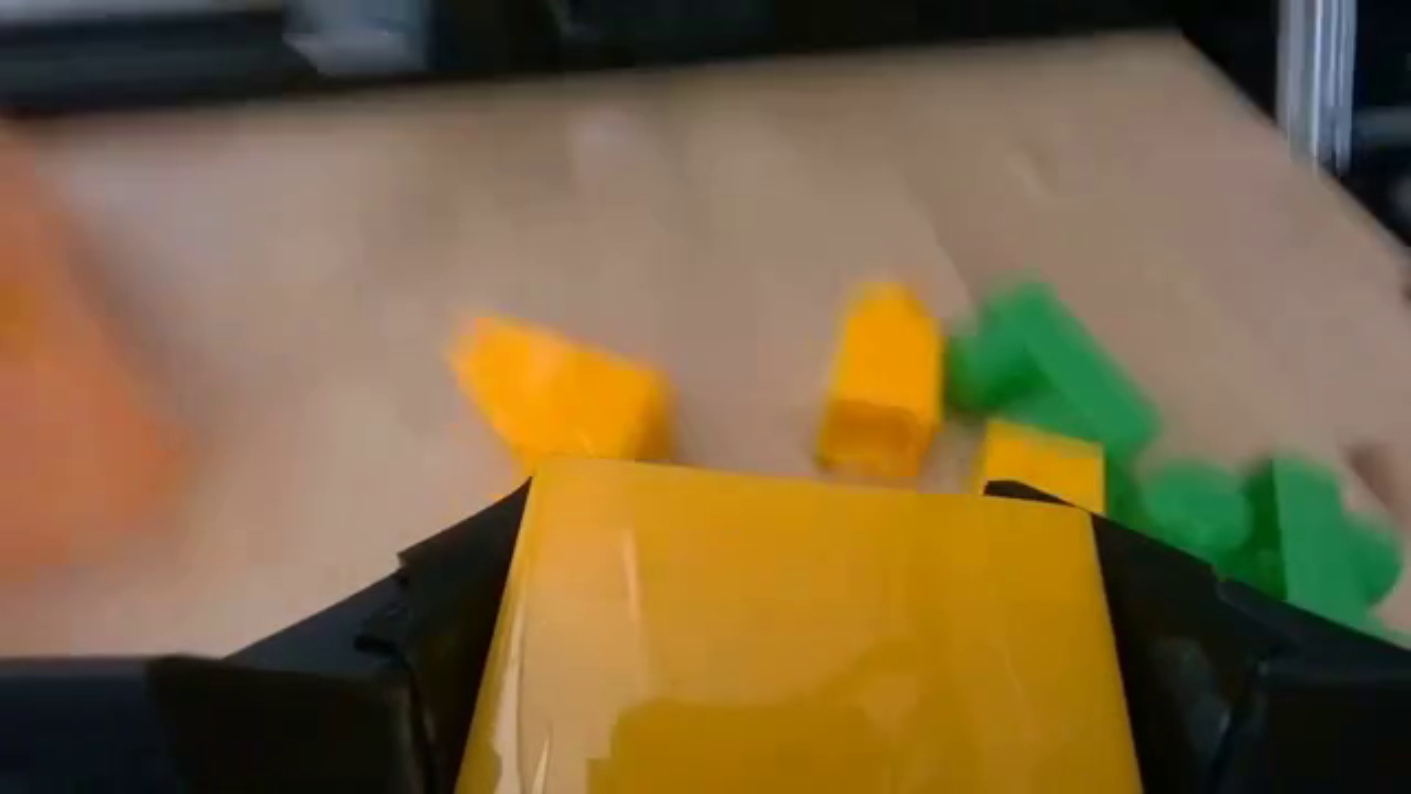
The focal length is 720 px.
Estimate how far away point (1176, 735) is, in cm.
6.8
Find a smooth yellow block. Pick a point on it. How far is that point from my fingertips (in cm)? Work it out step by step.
Where the fingertips would meet: at (777, 528), depth ≈ 11.0 cm
Smooth yellow block: at (1030, 455), depth ≈ 19.1 cm
Forward = object depth - fingertip depth = 19.1 - 11.0 = 8.1 cm
Right of the fingertips ≈ 7.5 cm
Down from the fingertips ≈ -0.5 cm
Straight-line distance = √(forward² + right² + down²) = √(8.1² + 7.5² + (-0.5)²) = 11.1 cm
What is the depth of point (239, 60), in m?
0.33
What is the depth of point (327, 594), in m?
0.20
